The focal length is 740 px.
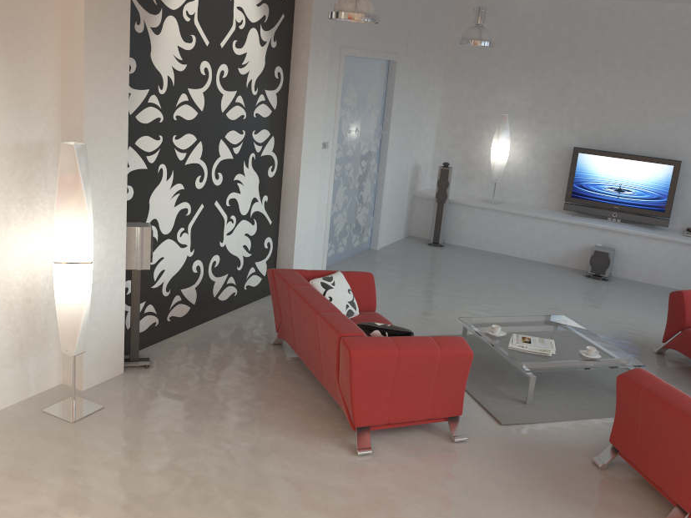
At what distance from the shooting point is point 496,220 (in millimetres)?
10303

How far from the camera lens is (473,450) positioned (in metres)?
4.92

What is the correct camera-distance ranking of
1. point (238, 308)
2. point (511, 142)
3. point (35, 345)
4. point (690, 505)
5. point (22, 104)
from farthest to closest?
point (511, 142) → point (238, 308) → point (35, 345) → point (22, 104) → point (690, 505)

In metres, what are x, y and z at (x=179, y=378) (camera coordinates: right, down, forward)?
(-1.25, 0.90, 5.57)

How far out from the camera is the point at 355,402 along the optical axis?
4.72 meters

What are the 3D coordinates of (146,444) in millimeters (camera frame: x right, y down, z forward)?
(-1238, 1152, 4622)

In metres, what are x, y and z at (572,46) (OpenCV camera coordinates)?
(3.07, -2.88, 9.98)

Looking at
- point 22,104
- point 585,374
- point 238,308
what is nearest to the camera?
point 22,104

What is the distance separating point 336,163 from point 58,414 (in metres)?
4.67

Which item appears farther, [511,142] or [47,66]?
[511,142]

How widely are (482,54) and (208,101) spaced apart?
5.63 m

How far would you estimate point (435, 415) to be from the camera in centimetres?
500

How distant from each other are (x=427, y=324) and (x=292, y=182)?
6.38 ft

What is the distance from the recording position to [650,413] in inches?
176

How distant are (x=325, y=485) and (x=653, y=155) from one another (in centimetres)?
736

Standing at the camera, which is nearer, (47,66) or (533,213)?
(47,66)

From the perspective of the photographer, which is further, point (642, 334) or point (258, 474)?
point (642, 334)

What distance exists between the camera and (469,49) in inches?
418

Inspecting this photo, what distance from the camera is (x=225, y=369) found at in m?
5.80

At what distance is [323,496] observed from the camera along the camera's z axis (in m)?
4.25

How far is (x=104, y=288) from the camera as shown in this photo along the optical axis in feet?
17.1

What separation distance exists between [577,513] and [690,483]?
648 mm

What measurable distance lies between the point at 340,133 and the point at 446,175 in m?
2.17
